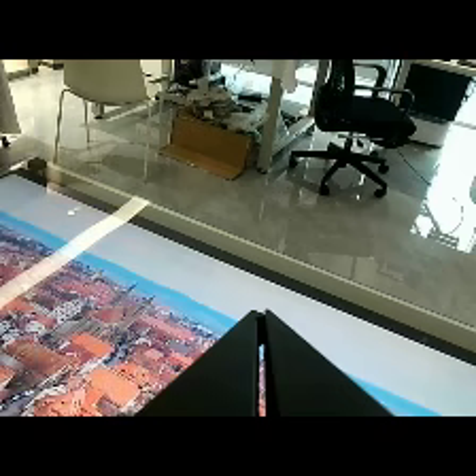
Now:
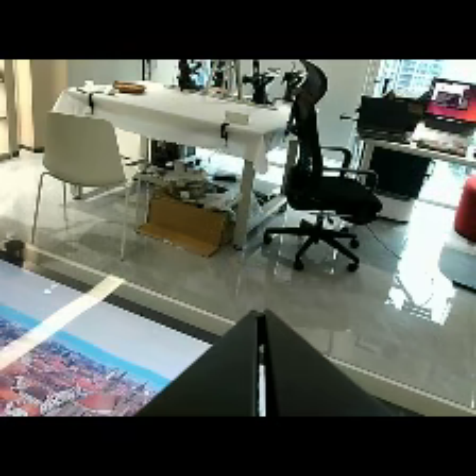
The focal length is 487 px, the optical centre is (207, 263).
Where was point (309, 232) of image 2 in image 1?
[336, 156]
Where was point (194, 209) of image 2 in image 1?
[218, 130]
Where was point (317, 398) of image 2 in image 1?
on the gripper
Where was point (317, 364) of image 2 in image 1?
on the gripper
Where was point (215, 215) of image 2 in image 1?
[240, 137]
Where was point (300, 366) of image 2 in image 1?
on the gripper
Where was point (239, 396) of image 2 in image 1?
on the gripper
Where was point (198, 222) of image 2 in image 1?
[222, 144]
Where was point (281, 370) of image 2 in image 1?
on the gripper
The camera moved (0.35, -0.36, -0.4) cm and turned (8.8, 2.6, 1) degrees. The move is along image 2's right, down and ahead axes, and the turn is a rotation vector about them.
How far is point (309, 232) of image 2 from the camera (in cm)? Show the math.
Same point in image 1: (336, 156)
Lens distortion: small
Corrected for the turn = (336, 156) rotated by (-8.8, -2.6, -1) degrees = (309, 231)
Shift in y = 231 − 232 = -1 px, too small to triangulate
Estimated depth ≈ 318.4 cm
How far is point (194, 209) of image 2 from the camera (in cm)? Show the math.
Same point in image 1: (218, 130)
Lens distortion: small
Corrected for the turn = (218, 130) rotated by (-8.8, -2.6, -1) degrees = (194, 208)
Shift in y = 208 − 209 = -1 px, too small to triangulate
Estimated depth ≈ 317.8 cm
